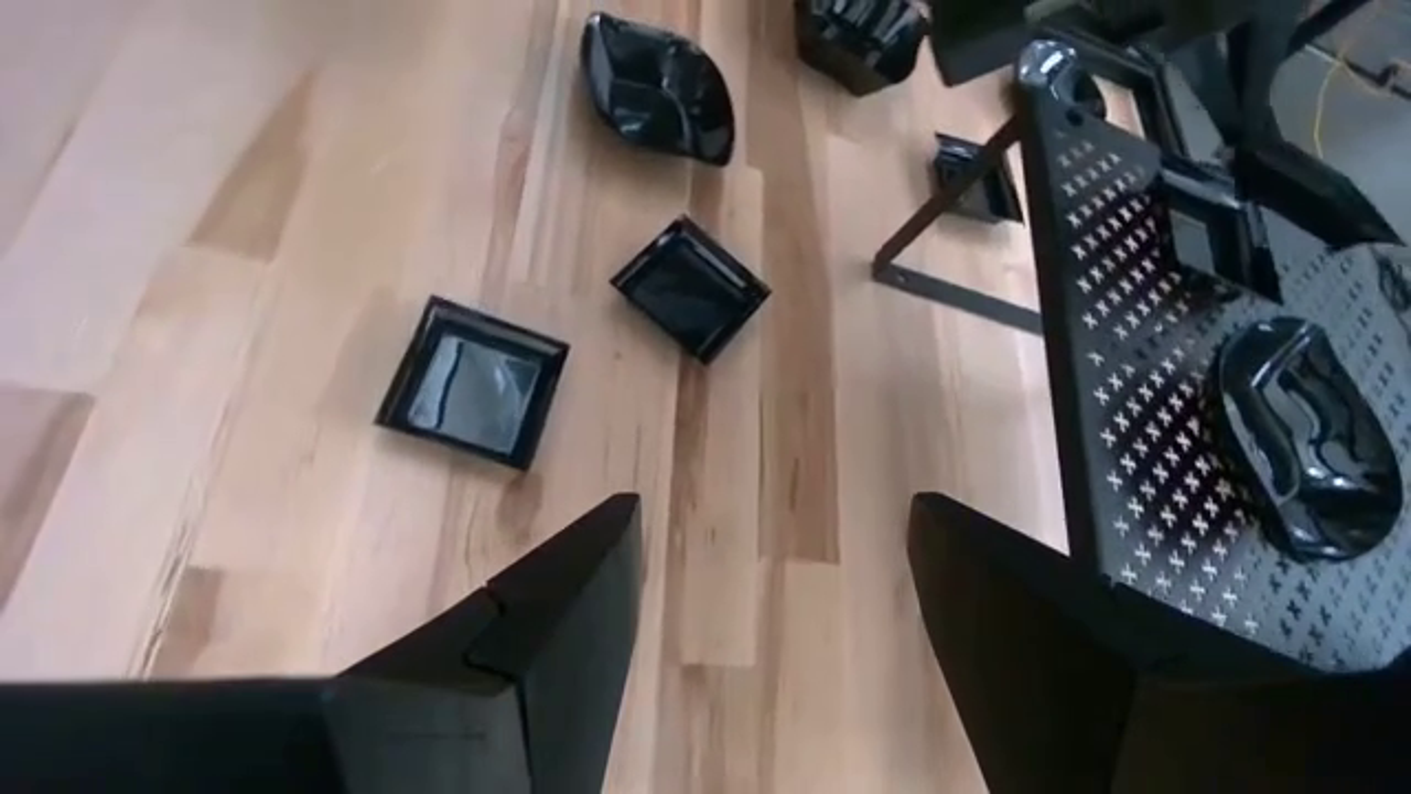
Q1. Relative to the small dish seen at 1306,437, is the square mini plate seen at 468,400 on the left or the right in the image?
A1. left

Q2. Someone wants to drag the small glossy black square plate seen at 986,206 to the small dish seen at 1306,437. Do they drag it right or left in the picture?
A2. right

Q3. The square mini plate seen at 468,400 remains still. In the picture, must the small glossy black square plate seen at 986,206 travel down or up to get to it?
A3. down

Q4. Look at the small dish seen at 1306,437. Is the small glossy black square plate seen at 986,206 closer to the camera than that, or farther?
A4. farther

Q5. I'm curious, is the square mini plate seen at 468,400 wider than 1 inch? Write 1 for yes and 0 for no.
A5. 1

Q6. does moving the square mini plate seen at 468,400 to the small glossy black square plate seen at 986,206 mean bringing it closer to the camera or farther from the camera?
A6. farther

